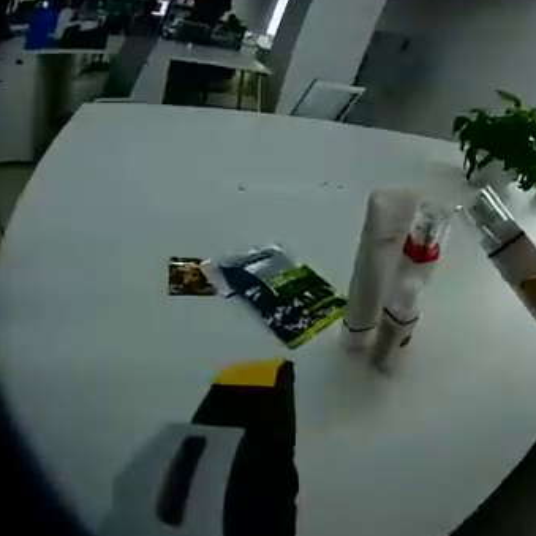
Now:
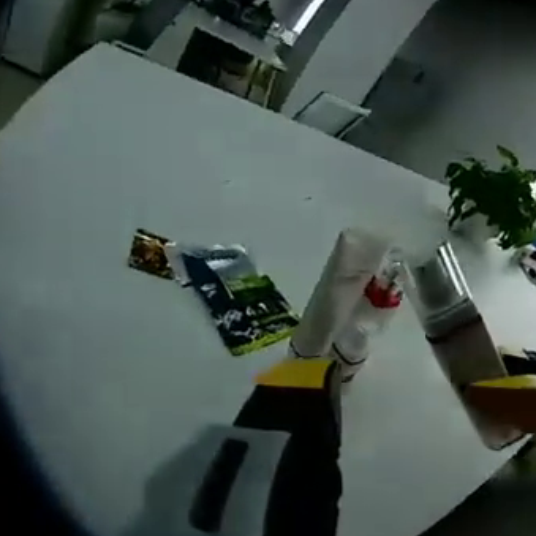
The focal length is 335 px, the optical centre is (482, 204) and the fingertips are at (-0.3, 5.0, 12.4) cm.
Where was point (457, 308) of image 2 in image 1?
[506, 225]
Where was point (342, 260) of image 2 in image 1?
[376, 222]
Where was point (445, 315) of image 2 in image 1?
[498, 231]
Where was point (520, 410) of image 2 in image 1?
out of view
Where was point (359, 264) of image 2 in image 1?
[394, 224]
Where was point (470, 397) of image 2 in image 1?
[529, 292]
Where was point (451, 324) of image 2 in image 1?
[505, 238]
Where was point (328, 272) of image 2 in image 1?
[365, 240]
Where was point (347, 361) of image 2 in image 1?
[399, 321]
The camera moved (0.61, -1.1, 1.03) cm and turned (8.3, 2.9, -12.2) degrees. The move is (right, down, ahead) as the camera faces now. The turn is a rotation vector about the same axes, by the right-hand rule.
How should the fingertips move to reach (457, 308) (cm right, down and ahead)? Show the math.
In image 1: (506, 225)
Lens distortion: too large to triangulate
Depth ~ 14.6 cm
Right of the camera ~ -1.2 cm
Down from the camera ~ 4.7 cm
Offset = (right, down, depth) - fingertips = (-1.2, 4.7, 14.6) - (-0.3, 5.0, 12.4) = (-0.9, -0.3, 2.2) cm
Between the fingers? no
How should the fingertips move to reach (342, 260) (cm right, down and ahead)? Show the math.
In image 1: (376, 222)
Lens distortion: too large to triangulate
Depth ~ 25.5 cm
Right of the camera ~ -11.5 cm
Down from the camera ~ 4.6 cm
Offset = (right, down, depth) - fingertips = (-11.5, 4.6, 25.5) - (-0.3, 5.0, 12.4) = (-11.2, -0.4, 13.1) cm
Between the fingers? no
